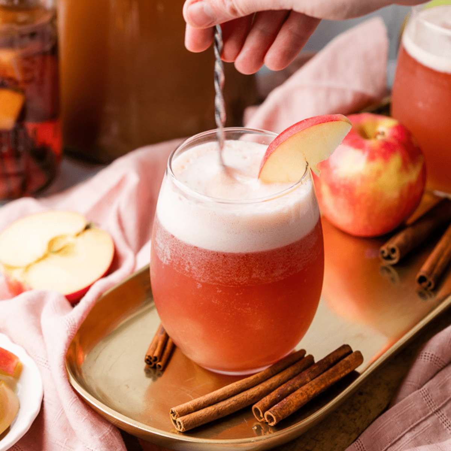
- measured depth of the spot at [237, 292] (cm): 44.4
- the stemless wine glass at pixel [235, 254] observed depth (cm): 44.0
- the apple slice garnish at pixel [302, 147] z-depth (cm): 44.6
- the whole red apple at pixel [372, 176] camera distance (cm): 59.1
